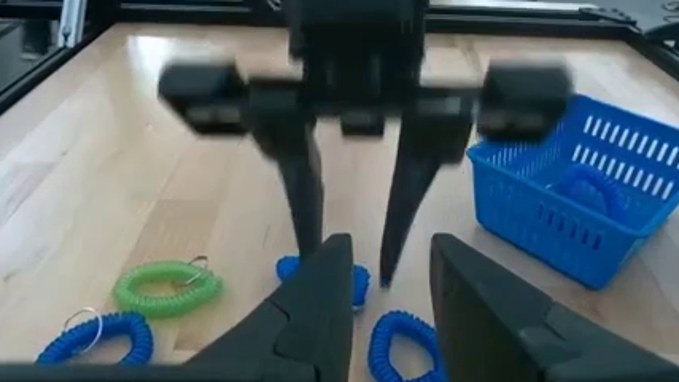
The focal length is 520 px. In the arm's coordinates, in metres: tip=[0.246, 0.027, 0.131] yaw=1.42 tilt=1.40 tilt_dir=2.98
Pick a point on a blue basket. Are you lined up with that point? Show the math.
Blue basket: pixel (565, 206)
Going straight down, the gripper lands: below the picture
Error right in the picture ≈ 0.129 m
Error up in the picture ≈ 0.170 m
Picture right, in the arm's axes = (cos(yaw), sin(yaw)) = (cos(1.42), sin(1.42)) = (0.150, 0.989)
Picture up, in the arm's axes = (-sin(yaw), cos(yaw)) = (-0.989, 0.150)
Move = error right × picture right + error up × picture up = 0.129 × (0.150, 0.989) + 0.170 × (-0.989, 0.150) = (-0.149, 0.153) m
New position = tip + move = (0.246, 0.027) + (-0.149, 0.153) = (0.097, 0.180) m
Distance to move = √((-0.149)² + 0.153²) = 0.214 m
Lined up (within 0.02 m)? 0.214 ≥ 0.02, so no
